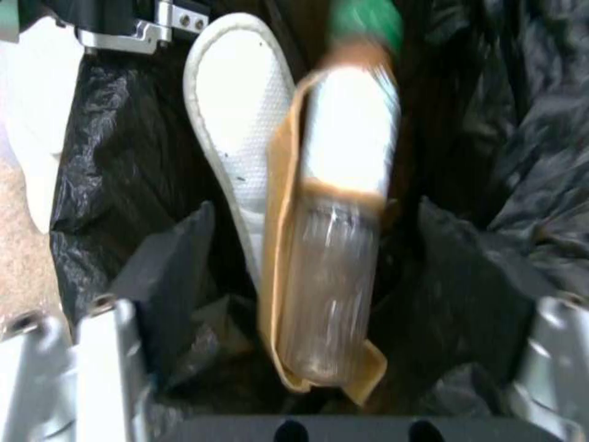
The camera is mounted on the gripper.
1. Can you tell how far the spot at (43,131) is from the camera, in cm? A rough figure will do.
The camera is 59 cm from the spot at (43,131).
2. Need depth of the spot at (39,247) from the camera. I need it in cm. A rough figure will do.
Roughly 57 cm from the viewpoint.
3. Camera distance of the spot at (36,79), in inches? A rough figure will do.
Roughly 20 in from the viewpoint.
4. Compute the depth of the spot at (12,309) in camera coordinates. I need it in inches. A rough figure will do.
That's 21 in.
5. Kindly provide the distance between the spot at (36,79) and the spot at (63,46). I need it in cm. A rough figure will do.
Somewhere around 7 cm.
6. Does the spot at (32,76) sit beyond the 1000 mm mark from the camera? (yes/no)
no
